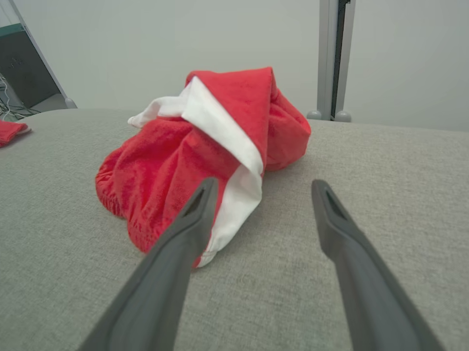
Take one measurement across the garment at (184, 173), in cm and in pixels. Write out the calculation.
Real span ≈ 13.0 cm
Edge pixels: (130, 237), (272, 71)
Span in the image = sqrt((272 - 130)^2 + (237 - 71)^2) = 218 px
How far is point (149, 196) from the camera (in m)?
0.143
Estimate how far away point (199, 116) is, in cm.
12.2
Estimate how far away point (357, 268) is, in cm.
6.8
